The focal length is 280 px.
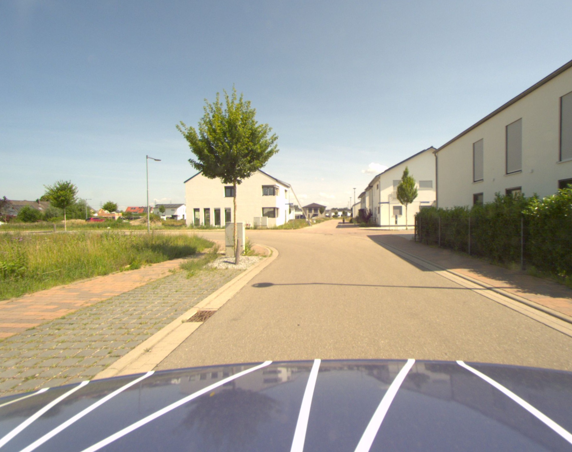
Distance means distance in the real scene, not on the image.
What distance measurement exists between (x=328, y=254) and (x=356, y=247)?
275cm

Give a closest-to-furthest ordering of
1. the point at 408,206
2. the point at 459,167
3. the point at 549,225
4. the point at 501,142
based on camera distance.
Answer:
the point at 549,225 → the point at 501,142 → the point at 459,167 → the point at 408,206

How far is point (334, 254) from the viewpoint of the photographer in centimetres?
1228

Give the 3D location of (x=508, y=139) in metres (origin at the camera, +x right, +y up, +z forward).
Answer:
(9.43, 3.65, 10.61)

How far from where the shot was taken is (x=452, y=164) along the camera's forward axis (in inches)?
636

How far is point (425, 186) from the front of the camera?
30583 millimetres

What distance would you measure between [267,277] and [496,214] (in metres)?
6.97

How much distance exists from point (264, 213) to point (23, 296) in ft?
98.4

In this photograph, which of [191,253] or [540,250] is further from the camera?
[191,253]

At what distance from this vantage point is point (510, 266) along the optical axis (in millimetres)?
7048

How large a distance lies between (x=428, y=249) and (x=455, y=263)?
3.69 m

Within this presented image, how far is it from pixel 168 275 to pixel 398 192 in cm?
2462

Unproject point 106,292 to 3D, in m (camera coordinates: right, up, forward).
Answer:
(-3.98, -1.50, 6.84)

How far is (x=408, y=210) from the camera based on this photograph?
3104 cm

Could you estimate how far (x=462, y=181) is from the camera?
14.9 m

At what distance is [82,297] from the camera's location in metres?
6.50

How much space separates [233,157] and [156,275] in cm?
426

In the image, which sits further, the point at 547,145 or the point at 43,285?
the point at 547,145

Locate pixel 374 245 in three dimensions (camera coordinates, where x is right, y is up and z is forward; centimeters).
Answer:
(515, -108, 1539)

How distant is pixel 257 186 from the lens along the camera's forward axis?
35763mm

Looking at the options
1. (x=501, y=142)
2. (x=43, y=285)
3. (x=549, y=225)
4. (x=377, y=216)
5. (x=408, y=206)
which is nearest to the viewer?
(x=549, y=225)

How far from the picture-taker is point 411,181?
26.3 meters

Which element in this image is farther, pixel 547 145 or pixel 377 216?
pixel 377 216
